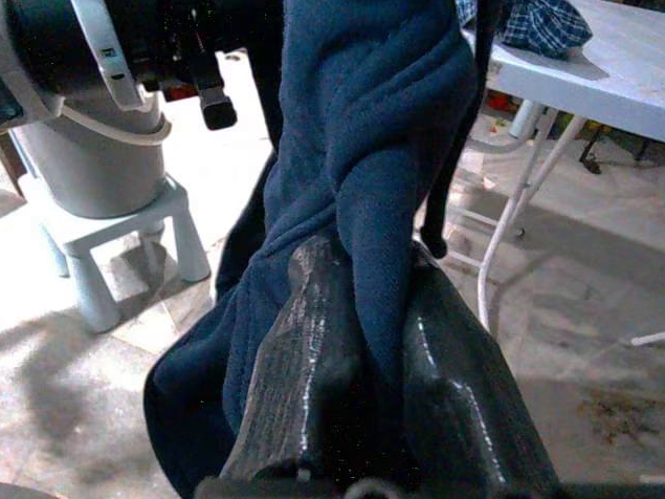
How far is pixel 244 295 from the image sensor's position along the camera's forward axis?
0.117m

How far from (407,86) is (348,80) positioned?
12 mm

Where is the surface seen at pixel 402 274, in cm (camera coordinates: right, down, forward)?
(1.1, 0.4, 6.5)

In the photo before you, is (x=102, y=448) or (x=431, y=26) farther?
(x=102, y=448)

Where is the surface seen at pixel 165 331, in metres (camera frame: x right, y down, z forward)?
(-0.398, 0.196, 1.022)

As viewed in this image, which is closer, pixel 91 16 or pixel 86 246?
pixel 91 16

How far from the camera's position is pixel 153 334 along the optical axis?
3.321 ft

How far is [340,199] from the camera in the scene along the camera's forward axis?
0.237ft

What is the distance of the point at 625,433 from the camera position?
96.7 centimetres

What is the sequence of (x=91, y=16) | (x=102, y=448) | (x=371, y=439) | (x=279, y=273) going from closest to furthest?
(x=371, y=439) → (x=279, y=273) → (x=91, y=16) → (x=102, y=448)

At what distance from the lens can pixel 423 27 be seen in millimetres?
71

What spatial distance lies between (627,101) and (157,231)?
1.139 metres

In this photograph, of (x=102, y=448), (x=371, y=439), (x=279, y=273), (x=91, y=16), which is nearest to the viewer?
(x=371, y=439)

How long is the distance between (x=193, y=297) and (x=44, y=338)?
335mm

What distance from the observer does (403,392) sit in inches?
2.42

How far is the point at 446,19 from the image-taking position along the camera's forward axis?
7.2 centimetres

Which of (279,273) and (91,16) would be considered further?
(91,16)

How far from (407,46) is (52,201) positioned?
1.033 meters

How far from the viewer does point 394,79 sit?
2.80 inches

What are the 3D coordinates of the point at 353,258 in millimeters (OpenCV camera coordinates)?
(3, 1, 68)

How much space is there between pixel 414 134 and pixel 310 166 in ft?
0.131

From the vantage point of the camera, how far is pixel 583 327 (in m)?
1.170

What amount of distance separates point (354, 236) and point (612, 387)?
1238 millimetres
